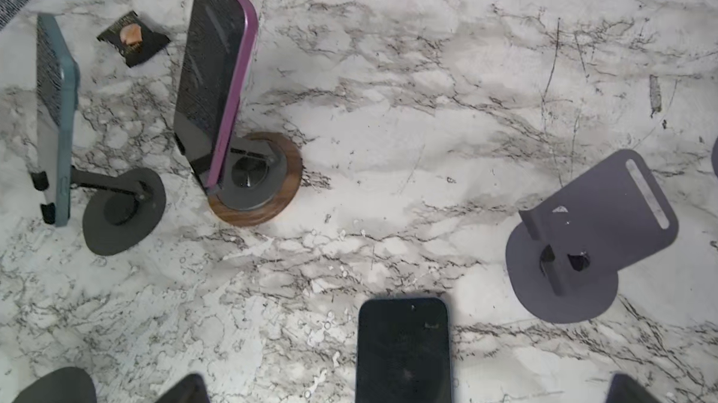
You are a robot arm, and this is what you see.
### What sign is the phone stand at (595, 226)'s horizontal offset from centre if leftward counts as positive, negative or positive?
Negative.

### If you kept only the pixel columns with index below width / 2, would the phone stand at (595, 226) still be visible?
No.

